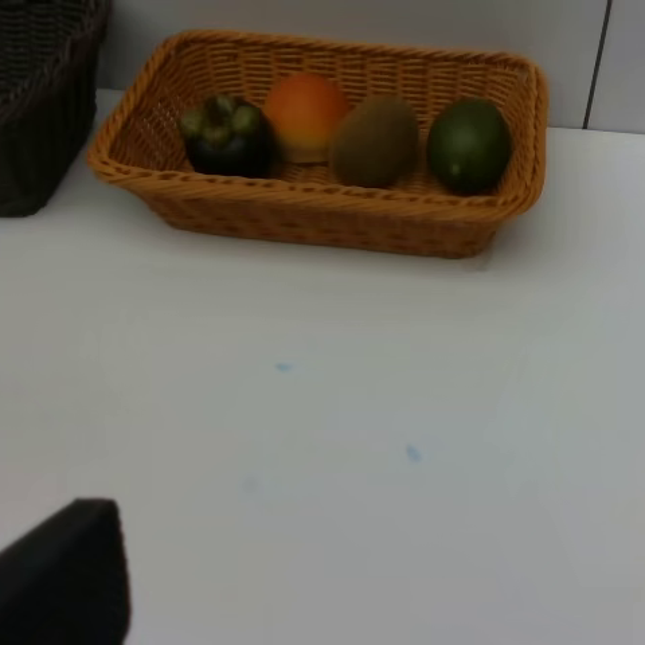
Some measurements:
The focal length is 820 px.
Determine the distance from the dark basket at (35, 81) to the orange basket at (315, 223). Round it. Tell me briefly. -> Around 0.20 meters, point to point.
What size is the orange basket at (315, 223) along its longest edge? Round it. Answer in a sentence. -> It's 0.30 meters long.
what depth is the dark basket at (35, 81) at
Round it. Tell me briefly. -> Roughly 0.54 meters from the viewpoint.
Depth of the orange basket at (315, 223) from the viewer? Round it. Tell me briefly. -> Close to 0.55 meters.
